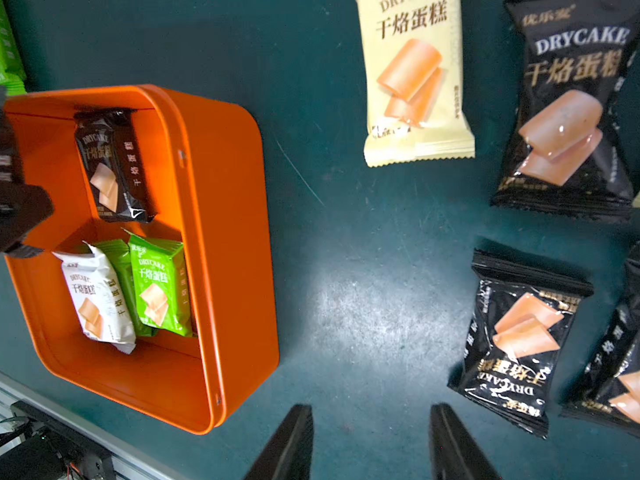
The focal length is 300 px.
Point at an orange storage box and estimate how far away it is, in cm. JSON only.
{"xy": [186, 381], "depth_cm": 22.9}
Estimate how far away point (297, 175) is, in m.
0.186
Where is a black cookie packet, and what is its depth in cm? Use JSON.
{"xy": [528, 299], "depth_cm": 14.0}
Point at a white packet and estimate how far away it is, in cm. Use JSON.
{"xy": [87, 269], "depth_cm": 22.6}
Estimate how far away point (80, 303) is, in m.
0.239
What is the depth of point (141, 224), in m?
0.240
